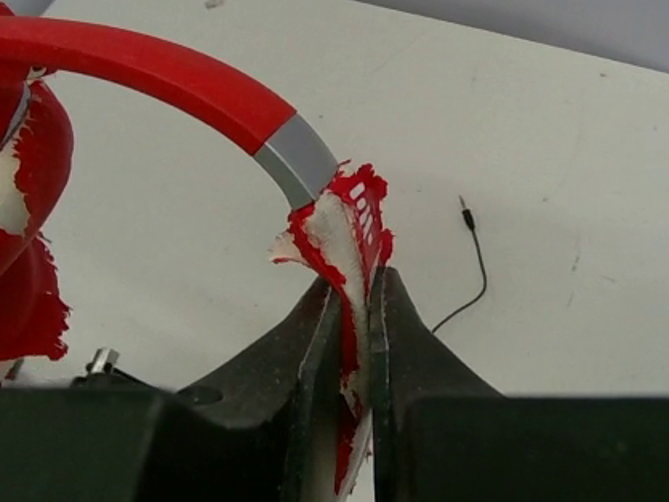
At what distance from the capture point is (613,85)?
609mm

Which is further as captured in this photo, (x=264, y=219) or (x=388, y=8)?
(x=388, y=8)

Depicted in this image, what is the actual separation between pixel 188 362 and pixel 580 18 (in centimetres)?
52.0

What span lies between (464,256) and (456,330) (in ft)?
0.235

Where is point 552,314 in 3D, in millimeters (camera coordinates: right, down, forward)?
(192, 56, 540)

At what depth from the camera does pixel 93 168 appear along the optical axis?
0.770 m

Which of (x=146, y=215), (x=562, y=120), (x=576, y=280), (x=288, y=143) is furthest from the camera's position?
(x=146, y=215)

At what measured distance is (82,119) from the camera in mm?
811

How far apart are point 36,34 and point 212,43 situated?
2.393 feet

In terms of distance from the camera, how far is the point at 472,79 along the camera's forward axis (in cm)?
66.2

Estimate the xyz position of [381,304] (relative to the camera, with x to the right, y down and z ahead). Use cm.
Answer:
(0.9, 1.0, 11.5)

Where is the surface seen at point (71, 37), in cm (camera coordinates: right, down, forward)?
(-4.7, -3.8, 11.4)

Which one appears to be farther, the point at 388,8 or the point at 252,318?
the point at 388,8

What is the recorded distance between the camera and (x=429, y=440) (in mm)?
34

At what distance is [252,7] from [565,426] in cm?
84.9

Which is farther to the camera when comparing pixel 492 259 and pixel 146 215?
pixel 146 215

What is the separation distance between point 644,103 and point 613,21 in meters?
0.086

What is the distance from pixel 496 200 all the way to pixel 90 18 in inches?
25.44

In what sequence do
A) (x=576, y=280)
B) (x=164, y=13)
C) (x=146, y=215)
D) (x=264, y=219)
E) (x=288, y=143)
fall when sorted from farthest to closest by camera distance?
(x=164, y=13), (x=146, y=215), (x=264, y=219), (x=576, y=280), (x=288, y=143)

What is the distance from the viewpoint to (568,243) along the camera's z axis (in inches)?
22.05

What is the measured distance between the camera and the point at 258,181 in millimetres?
692

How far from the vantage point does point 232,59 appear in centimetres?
77.8

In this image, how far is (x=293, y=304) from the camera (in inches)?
24.37
